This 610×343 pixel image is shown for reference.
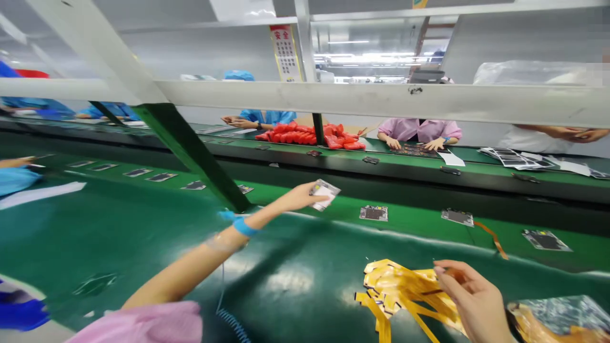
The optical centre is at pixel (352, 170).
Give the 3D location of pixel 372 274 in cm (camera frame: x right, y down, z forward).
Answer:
(4.6, 31.7, 34.1)

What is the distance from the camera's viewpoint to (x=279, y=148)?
3.282ft

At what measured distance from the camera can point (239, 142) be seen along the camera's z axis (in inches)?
42.62

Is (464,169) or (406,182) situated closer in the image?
(406,182)

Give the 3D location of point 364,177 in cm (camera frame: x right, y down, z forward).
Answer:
(5.9, 4.2, 71.4)

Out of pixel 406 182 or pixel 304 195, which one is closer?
pixel 304 195

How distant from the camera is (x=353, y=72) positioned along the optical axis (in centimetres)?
183.2

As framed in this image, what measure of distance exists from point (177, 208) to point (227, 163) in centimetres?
33.6

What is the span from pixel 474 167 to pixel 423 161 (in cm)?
27.0

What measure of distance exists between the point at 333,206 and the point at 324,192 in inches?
6.62

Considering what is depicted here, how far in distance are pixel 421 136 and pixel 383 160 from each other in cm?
50.7

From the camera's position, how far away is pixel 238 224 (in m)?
0.303

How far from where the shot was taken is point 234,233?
286 millimetres

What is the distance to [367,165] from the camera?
799 mm

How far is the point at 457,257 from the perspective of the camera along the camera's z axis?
1.288 ft

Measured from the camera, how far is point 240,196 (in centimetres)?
45.8

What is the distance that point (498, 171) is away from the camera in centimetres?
78.3

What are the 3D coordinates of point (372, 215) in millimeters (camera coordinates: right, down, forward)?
(68, 197, 493)

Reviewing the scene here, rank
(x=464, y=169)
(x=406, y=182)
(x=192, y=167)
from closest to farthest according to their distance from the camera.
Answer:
(x=192, y=167) < (x=406, y=182) < (x=464, y=169)

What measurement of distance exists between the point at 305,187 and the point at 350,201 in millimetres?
232

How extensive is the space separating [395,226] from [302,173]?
0.513 metres

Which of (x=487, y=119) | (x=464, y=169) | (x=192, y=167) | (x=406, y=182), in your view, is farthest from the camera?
(x=464, y=169)

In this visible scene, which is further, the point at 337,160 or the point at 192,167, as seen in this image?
the point at 337,160
